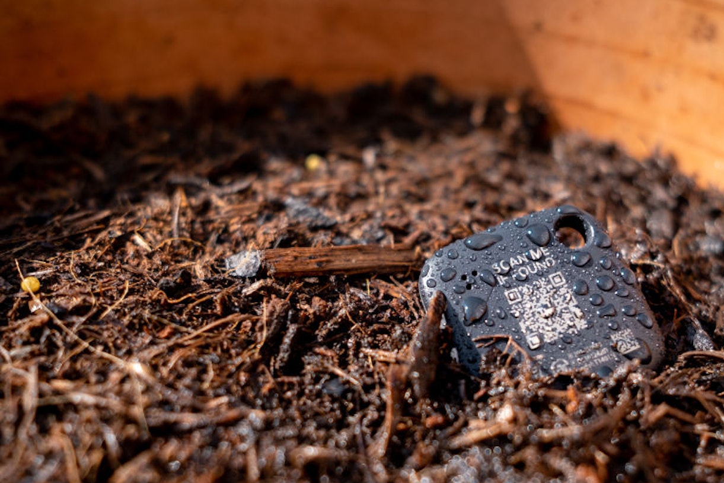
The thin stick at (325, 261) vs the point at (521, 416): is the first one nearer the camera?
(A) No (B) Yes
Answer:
A
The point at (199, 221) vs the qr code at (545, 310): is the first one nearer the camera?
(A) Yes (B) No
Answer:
B
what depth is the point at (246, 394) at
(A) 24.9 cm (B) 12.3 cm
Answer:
B
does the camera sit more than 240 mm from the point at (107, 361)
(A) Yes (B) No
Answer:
B
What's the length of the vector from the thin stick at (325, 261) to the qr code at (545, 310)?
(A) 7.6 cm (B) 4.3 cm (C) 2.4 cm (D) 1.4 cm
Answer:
B
